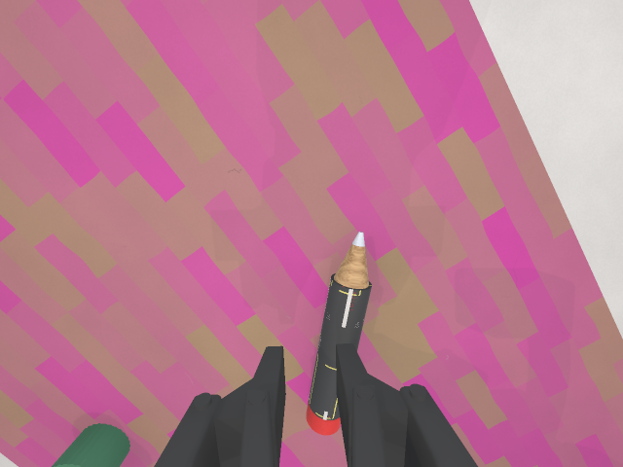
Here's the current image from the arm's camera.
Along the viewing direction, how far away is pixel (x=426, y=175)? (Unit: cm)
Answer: Pixel (x=426, y=175) appears at a camera distance of 10.9 cm.
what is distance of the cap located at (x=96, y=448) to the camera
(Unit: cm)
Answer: The distance between the lens and the cap located at (x=96, y=448) is 12.7 cm.
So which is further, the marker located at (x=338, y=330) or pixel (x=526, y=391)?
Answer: When the marker located at (x=338, y=330) and pixel (x=526, y=391) are compared by camera distance, the farther is pixel (x=526, y=391).
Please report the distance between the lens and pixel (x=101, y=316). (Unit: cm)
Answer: Pixel (x=101, y=316) has a depth from the camera of 12.2 cm.
